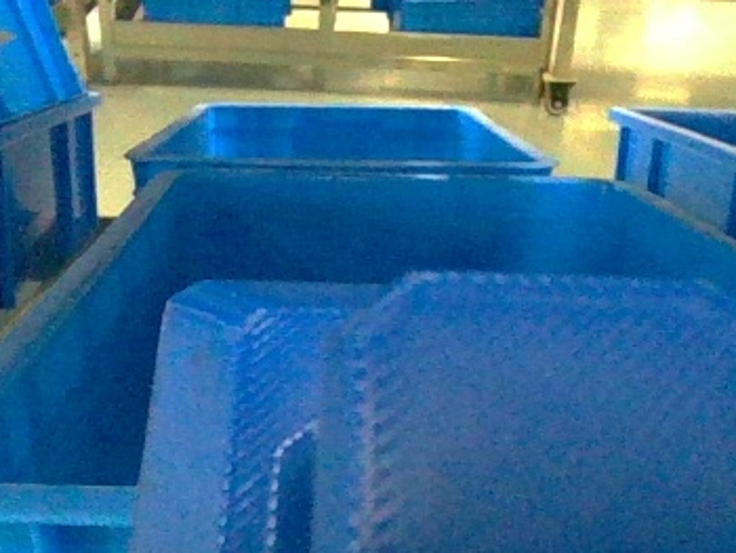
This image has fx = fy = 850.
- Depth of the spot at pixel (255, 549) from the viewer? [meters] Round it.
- The depth is 0.08 m.
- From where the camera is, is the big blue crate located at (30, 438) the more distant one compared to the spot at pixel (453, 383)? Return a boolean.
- True
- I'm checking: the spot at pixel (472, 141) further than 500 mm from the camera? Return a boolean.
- True
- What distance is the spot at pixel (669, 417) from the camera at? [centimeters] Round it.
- Roughly 7 cm from the viewpoint.
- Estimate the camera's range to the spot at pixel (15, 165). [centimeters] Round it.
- It's roughly 75 cm from the lens.
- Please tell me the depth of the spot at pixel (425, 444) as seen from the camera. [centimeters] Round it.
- I'd estimate 7 cm.
